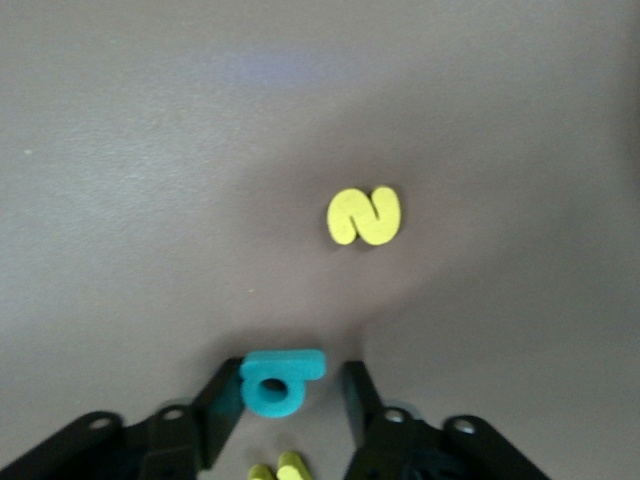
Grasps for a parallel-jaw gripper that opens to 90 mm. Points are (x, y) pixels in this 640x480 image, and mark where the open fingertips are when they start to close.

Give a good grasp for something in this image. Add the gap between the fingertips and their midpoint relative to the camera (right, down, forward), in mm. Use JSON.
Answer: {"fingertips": [[298, 221], [429, 210]], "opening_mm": 46, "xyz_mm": [15, -9, 138]}

